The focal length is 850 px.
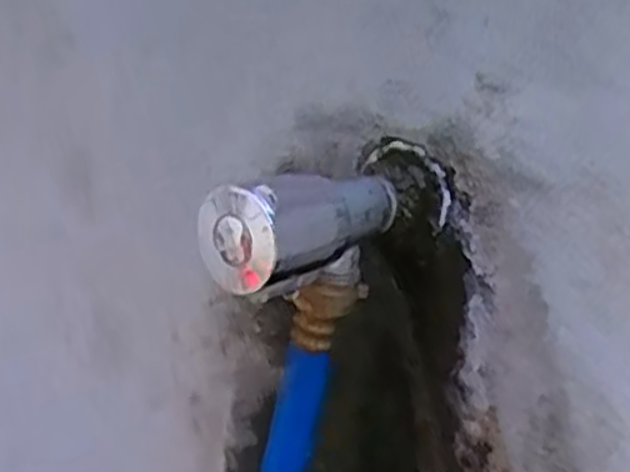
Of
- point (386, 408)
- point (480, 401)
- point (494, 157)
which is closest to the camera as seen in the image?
point (494, 157)

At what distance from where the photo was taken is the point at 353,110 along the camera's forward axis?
302mm

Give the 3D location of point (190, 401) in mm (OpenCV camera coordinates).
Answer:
(-62, 82, 422)

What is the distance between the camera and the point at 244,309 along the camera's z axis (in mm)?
370

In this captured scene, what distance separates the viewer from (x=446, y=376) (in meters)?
0.309

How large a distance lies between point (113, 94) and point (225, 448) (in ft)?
0.576

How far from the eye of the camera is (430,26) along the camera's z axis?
27.2cm

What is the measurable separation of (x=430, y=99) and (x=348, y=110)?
0.116 ft

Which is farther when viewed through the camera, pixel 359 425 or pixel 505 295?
pixel 359 425

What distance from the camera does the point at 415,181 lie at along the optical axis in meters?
0.285

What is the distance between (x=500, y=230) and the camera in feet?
0.906

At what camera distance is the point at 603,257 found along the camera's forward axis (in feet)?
0.842

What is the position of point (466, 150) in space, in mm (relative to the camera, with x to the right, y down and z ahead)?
(49, -28, 276)

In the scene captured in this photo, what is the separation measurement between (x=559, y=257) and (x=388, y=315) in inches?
2.79

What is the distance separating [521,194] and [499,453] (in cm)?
9.9

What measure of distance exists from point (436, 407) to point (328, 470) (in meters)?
0.074

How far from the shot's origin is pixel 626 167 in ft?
0.805

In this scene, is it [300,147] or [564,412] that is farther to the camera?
[300,147]

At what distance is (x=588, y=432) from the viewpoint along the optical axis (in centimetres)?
27.9

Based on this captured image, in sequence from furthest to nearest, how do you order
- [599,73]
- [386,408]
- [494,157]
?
[386,408] → [494,157] → [599,73]

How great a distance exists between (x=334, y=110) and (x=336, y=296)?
7.4cm

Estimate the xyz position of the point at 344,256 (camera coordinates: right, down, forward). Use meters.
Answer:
(0.009, 0.006, 0.264)
